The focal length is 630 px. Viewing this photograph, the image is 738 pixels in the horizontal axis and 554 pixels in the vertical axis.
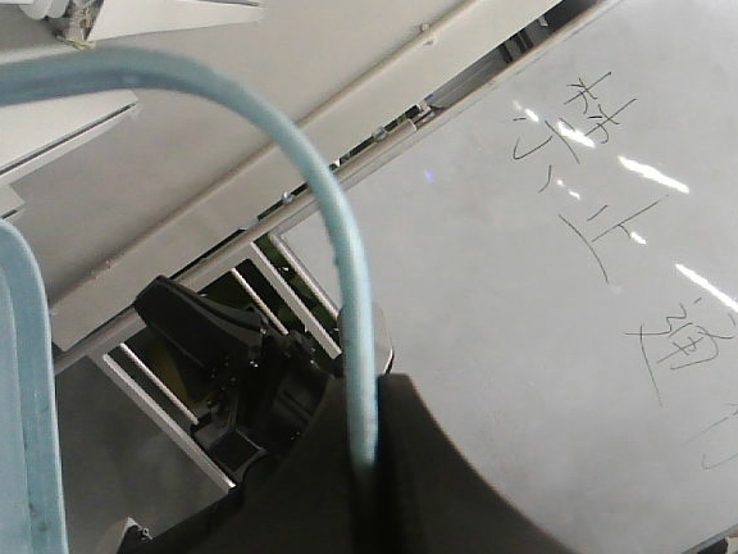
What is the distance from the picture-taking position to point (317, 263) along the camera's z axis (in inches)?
45.13

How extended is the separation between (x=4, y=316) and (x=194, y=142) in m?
1.134

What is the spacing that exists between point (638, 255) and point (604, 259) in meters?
0.061

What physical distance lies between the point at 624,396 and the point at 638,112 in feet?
1.774

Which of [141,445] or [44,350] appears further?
[141,445]

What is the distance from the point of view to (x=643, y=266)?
3.767ft

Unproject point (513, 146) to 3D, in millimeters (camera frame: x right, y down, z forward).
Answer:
(243, -221, 1067)

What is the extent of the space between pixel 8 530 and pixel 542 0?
1292mm

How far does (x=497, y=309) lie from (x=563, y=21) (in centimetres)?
50.6

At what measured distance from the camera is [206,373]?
15.89 inches

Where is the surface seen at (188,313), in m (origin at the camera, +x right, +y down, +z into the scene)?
(-0.114, 0.023, 0.399)

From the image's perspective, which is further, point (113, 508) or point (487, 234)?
point (113, 508)

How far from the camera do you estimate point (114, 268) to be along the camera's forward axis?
1433mm

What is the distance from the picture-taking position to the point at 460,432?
126.4 centimetres

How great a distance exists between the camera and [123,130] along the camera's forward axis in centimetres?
129.8

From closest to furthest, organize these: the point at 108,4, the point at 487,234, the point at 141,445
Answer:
the point at 108,4 < the point at 487,234 < the point at 141,445

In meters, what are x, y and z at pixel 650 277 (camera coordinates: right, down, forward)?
(0.510, 0.001, 1.157)

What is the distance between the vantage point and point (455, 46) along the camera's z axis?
1.282m

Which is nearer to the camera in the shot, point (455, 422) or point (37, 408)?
point (37, 408)

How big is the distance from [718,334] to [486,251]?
1.548 feet

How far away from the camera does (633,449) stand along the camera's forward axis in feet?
4.190

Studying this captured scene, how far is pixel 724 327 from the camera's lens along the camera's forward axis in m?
1.193

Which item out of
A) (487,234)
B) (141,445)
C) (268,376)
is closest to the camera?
(268,376)
